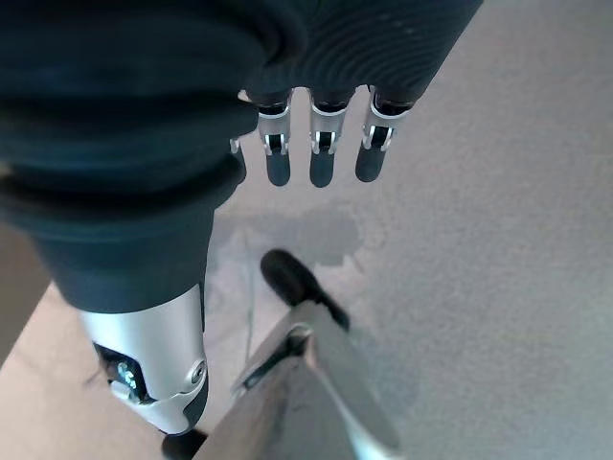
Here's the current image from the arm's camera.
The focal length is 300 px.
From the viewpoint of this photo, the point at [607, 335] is 47.0 centimeters away.
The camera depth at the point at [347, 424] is 18.8 centimeters.
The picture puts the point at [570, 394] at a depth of 47.0 centimeters.
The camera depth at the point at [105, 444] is 59.1 centimeters.
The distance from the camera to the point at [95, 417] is 59.4 centimeters.
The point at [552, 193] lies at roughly 49.7 centimeters from the camera.
